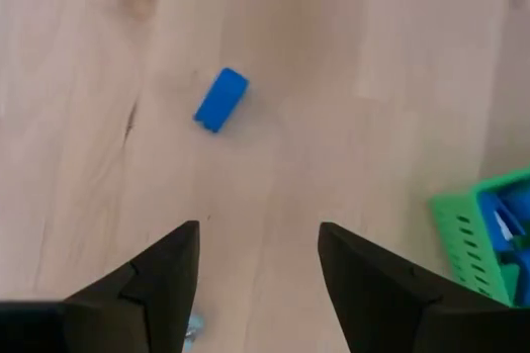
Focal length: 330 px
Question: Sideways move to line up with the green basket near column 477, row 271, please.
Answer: 12.9 cm to the right.

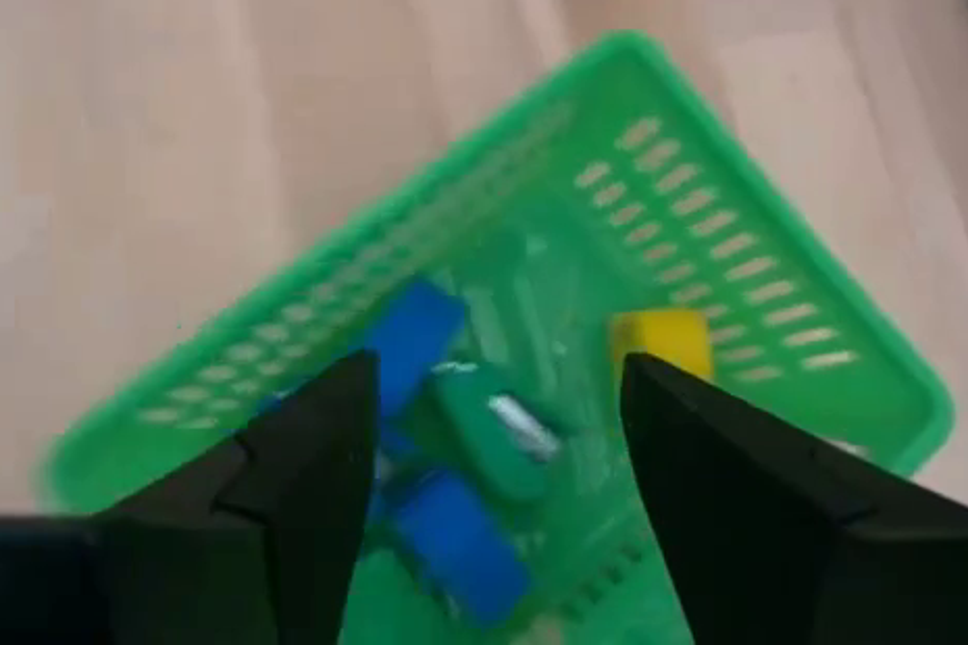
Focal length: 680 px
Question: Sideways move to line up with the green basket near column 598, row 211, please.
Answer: 3.2 cm to the right.

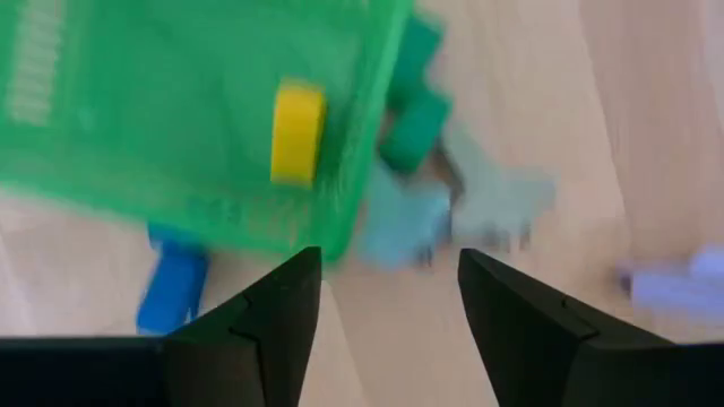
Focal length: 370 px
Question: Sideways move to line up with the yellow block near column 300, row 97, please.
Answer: 3.3 cm to the left.

